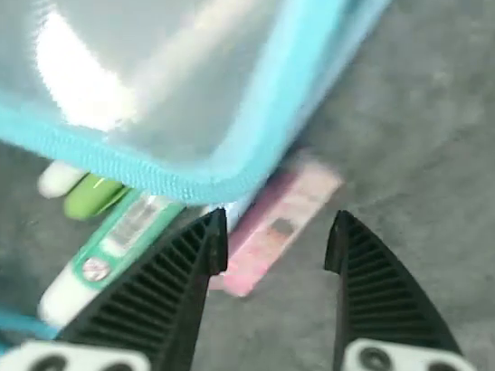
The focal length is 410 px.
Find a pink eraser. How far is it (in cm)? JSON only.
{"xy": [280, 230], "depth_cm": 15.2}
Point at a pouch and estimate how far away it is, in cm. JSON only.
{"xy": [145, 51], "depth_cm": 14.4}
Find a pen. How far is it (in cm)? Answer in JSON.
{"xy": [95, 196], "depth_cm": 15.0}
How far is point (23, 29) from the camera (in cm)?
14.0
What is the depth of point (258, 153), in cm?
14.6
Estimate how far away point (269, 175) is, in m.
0.160
